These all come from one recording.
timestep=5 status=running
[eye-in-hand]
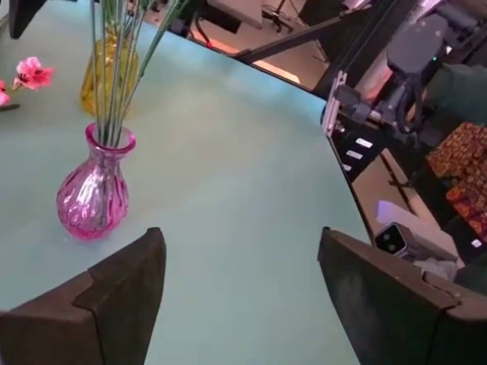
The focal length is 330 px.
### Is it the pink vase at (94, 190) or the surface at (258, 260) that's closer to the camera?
The pink vase at (94, 190).

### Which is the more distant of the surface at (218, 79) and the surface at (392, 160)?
The surface at (392, 160).

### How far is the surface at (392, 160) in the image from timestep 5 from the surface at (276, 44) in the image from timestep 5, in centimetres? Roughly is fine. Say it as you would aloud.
Two hundred seventy-six centimetres.

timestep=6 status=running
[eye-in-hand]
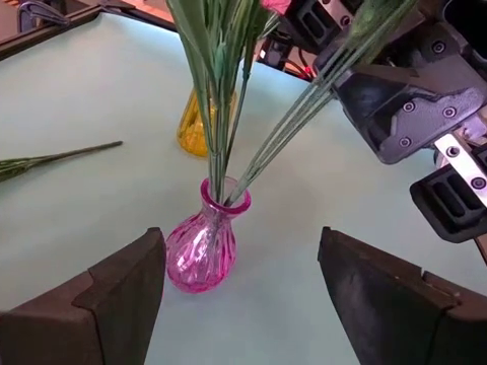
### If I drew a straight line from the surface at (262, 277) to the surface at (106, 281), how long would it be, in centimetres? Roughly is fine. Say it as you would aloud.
Twenty-eight centimetres.

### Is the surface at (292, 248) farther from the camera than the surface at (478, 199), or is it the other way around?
The surface at (292, 248).

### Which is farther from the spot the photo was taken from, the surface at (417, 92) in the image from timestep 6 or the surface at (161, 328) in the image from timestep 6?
The surface at (161, 328) in the image from timestep 6.

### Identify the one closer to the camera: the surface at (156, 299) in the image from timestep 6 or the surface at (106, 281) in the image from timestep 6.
The surface at (106, 281) in the image from timestep 6.

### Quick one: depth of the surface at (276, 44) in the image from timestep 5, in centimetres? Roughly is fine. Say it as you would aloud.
Seventy-three centimetres.

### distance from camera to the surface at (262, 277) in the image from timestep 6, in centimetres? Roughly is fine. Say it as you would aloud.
Thirty-three centimetres.

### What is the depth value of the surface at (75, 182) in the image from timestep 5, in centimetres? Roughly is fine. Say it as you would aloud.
Twenty-six centimetres.

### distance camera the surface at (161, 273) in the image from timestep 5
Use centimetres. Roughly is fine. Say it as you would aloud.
Ten centimetres.

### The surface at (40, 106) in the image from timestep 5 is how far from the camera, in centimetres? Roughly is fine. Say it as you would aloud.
Thirty-nine centimetres.

